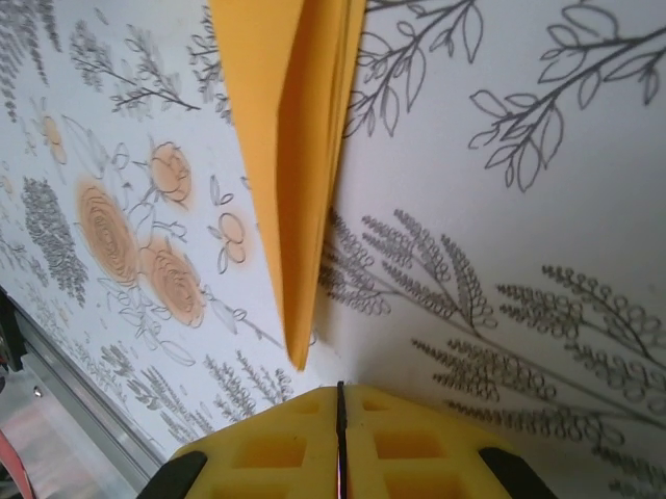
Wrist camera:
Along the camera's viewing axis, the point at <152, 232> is 12.8cm out.
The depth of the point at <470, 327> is 7.2cm.
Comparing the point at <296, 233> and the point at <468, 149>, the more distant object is the point at <296, 233>.
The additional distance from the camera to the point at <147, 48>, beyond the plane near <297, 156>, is 2.3cm.
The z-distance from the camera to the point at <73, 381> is 25.3cm.
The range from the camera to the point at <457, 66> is 5.8cm.
